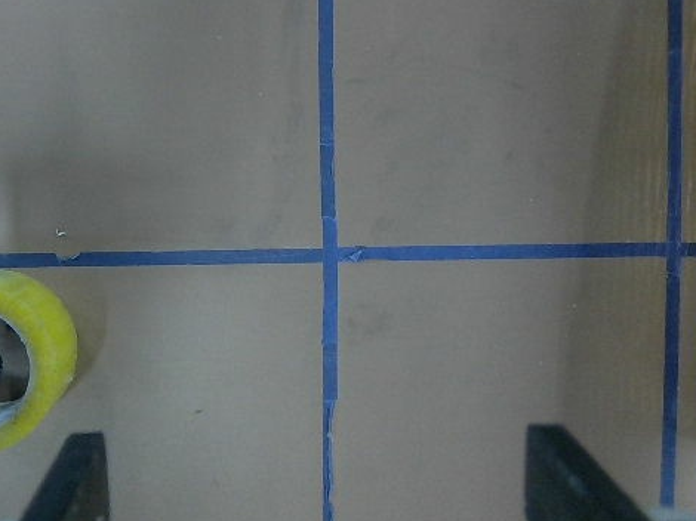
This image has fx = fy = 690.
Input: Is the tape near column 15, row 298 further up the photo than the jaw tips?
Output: Yes
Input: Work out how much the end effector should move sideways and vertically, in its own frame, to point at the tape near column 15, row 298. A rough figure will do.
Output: Left by 17 cm; down by 3 cm
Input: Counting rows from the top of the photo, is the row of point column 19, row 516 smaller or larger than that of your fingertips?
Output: Larger
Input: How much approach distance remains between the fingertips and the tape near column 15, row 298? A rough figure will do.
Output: 26 cm
